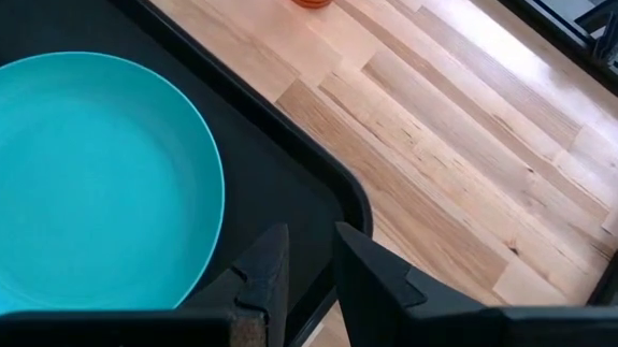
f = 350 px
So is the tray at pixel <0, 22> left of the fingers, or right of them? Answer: left
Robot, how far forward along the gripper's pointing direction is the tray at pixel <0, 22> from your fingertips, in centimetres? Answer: 27.0
